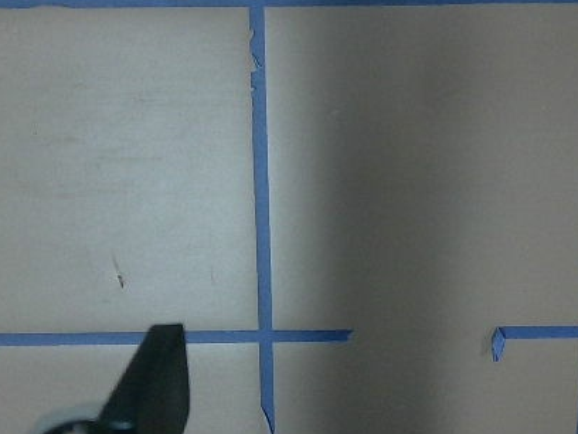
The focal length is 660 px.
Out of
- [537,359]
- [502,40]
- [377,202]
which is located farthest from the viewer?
[537,359]

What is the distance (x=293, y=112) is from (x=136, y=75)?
0.348ft

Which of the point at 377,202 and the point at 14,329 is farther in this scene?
the point at 14,329

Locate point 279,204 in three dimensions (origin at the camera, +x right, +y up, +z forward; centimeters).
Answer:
(-0.6, 0.9, 46.3)

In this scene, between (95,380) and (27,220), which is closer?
(27,220)

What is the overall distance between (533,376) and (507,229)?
0.392 feet

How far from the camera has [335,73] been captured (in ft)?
1.423

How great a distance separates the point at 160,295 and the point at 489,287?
0.236 meters

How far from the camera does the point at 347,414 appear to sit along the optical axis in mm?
511

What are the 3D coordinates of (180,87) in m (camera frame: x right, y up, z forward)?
(-0.072, 0.086, 0.441)

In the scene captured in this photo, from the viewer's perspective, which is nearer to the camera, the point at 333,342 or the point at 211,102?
the point at 211,102

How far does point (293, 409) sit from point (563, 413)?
0.672ft

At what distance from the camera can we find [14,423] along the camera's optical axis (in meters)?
0.527

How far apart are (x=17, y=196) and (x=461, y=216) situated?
1.008 feet

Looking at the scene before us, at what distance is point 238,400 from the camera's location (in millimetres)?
512

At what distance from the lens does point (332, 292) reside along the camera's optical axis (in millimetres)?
481

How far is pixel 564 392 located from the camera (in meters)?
0.495

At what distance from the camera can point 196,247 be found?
0.475 m

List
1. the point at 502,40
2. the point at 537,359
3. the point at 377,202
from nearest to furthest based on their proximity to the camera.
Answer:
the point at 502,40, the point at 377,202, the point at 537,359

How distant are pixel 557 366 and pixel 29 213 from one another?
39.7 centimetres

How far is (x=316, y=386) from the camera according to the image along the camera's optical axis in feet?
1.656

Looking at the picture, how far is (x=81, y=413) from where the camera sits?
0.517 m

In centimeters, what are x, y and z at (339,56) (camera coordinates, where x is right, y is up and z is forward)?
(3.3, 10.6, 43.0)
